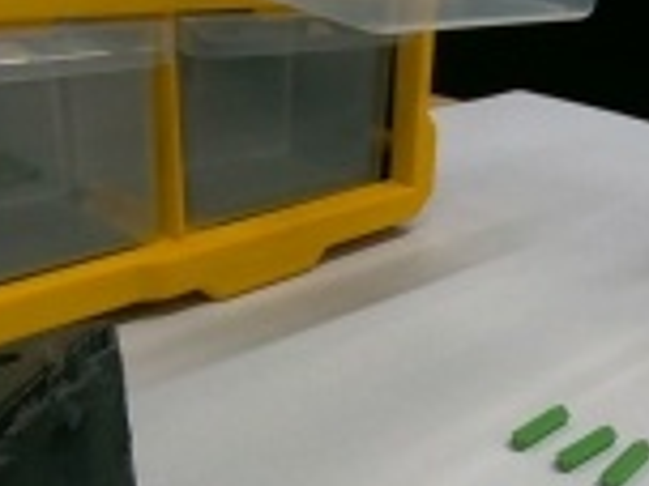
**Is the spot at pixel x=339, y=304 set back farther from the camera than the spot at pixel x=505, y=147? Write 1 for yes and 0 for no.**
0

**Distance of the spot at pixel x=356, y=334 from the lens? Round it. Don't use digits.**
fourteen inches

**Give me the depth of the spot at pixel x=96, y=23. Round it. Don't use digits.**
twelve inches

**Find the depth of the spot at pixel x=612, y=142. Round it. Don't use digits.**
twenty-four inches

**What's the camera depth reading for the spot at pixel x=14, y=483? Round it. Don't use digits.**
three inches

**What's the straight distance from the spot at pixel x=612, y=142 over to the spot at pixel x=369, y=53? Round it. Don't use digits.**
eleven inches

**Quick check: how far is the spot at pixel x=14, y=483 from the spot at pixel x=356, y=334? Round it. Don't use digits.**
eleven inches

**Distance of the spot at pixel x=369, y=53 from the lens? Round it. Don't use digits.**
sixteen inches

